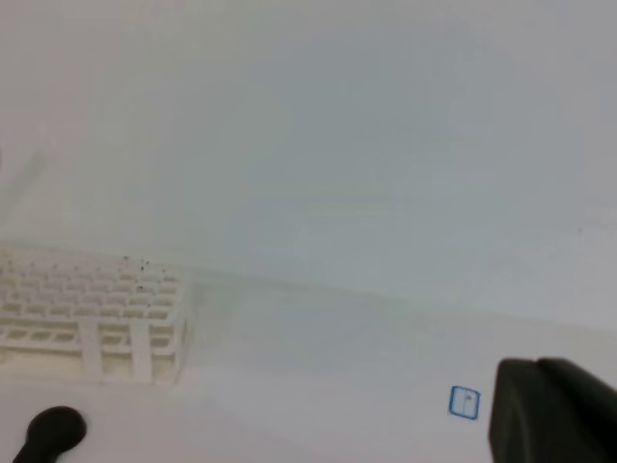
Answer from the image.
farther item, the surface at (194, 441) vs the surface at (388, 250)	The surface at (388, 250).
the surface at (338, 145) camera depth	0.60 m.
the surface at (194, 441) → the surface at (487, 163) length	0.38 m.
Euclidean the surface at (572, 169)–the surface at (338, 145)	0.23 m.
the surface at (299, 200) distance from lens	0.63 m.
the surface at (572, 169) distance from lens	0.59 m.
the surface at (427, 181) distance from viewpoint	0.61 m.
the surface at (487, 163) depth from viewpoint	0.59 m.
